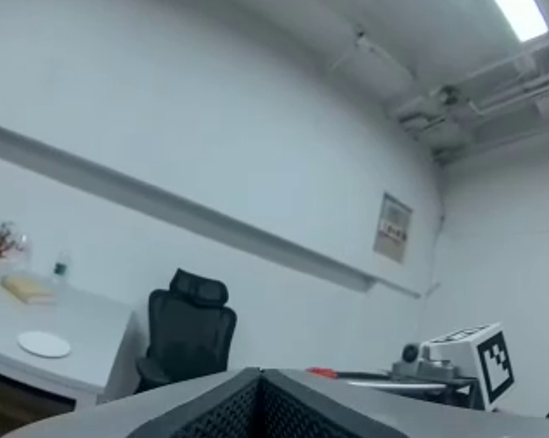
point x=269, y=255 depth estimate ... 1814 mm
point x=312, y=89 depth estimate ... 1995 mm
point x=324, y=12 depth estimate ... 1716 mm
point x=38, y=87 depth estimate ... 1122 mm
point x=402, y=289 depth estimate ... 2233 mm
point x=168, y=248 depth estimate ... 1513 mm
